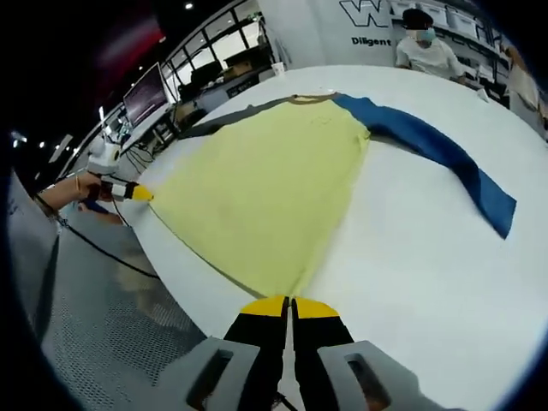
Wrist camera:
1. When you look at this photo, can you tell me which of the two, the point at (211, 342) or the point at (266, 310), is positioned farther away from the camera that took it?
The point at (266, 310) is farther.
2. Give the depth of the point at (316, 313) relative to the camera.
It's about 3.3 inches away.
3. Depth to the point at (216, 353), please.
Roughly 1.9 inches.
